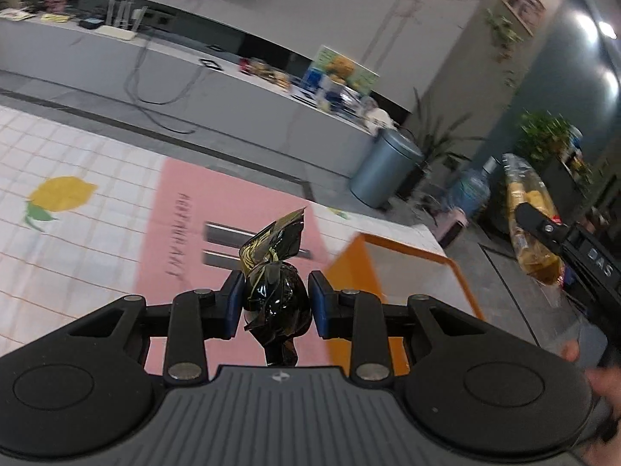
Q: How wide does the blue-grey bin at (x=393, y=155) measure? (Unit: cm) Round it. Return JSON.
A: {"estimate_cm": 23}
